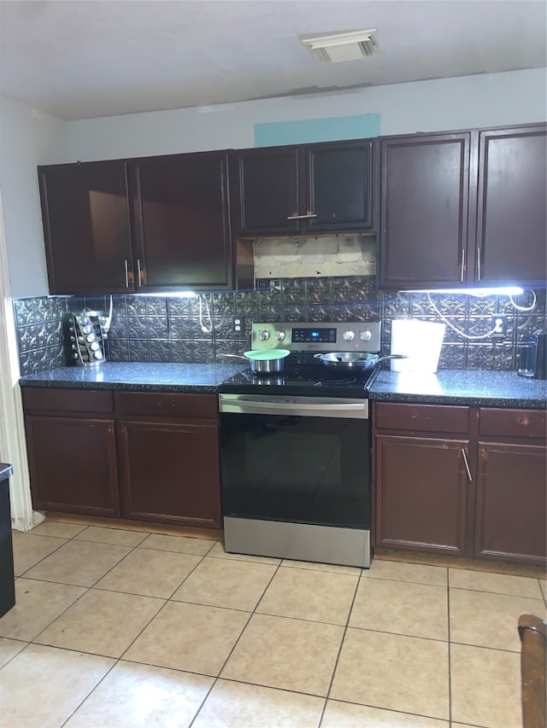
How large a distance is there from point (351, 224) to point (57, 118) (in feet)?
6.59

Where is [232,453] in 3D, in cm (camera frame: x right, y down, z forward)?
(-21, 46, 291)

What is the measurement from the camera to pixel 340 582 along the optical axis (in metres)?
2.69

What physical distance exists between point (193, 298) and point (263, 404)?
1066 mm

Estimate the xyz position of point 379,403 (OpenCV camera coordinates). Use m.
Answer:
(0.50, 0.19, 2.70)

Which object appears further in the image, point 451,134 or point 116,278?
point 116,278

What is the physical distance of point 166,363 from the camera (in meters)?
3.67

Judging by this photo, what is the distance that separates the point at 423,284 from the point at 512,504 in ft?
3.71

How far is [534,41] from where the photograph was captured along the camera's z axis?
2.52 metres

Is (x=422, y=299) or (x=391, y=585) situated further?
(x=422, y=299)

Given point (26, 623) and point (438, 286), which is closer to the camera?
point (26, 623)

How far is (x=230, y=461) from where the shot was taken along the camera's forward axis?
2928mm

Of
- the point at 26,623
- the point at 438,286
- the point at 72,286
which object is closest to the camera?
the point at 26,623

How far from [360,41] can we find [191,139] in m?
1.31

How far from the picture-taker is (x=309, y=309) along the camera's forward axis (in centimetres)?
337

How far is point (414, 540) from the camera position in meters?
2.76

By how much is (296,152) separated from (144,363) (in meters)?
1.63

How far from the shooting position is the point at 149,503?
315cm

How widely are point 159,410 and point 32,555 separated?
1019 mm

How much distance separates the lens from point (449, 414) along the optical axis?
2.62 meters

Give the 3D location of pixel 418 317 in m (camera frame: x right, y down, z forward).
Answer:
(0.80, -0.26, 3.18)

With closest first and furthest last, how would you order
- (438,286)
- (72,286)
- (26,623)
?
(26,623)
(438,286)
(72,286)

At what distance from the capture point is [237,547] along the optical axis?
9.78 ft
